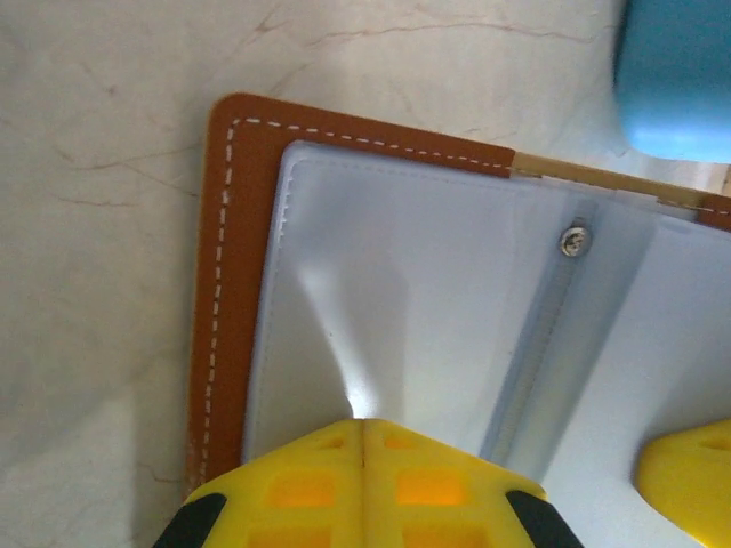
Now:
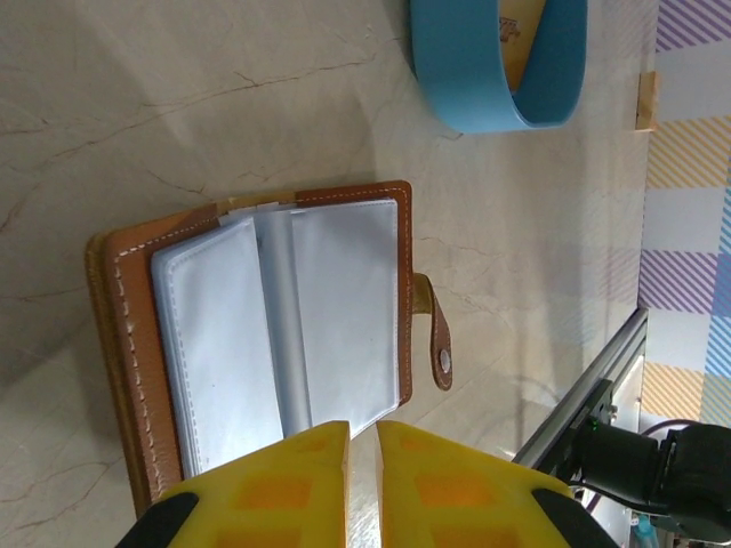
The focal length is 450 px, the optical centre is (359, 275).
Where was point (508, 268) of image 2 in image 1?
hidden
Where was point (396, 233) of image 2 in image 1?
hidden
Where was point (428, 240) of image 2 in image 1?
hidden
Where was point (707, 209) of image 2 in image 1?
out of view
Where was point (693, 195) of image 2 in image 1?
out of view
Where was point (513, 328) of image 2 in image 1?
hidden
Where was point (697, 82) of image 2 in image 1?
out of view
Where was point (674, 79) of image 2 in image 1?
out of view
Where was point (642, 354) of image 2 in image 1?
hidden
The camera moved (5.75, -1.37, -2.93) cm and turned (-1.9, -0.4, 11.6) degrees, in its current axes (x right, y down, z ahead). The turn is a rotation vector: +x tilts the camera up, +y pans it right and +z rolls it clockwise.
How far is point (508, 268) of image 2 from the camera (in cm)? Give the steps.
In image 1: hidden, so can't triangulate
Depth ≈ 29.4 cm
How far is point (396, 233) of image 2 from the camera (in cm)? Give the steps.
In image 1: hidden, so can't triangulate
Depth ≈ 18.8 cm
